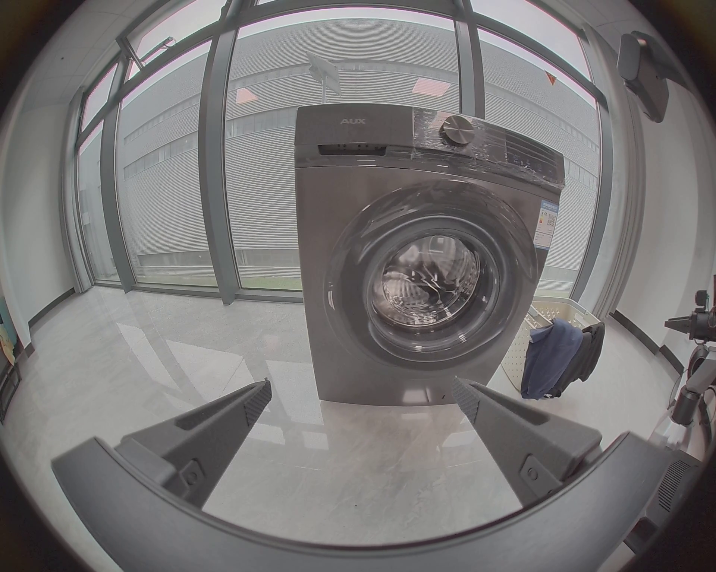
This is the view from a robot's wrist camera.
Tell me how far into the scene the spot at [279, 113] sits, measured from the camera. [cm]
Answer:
around 82.2 cm
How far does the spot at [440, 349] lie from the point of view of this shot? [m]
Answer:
around 0.460 m
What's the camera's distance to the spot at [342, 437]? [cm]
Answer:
around 51.9 cm
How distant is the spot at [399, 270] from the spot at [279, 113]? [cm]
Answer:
around 115.9 cm
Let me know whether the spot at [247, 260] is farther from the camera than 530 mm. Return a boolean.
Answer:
true
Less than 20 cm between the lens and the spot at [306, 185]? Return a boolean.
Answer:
false
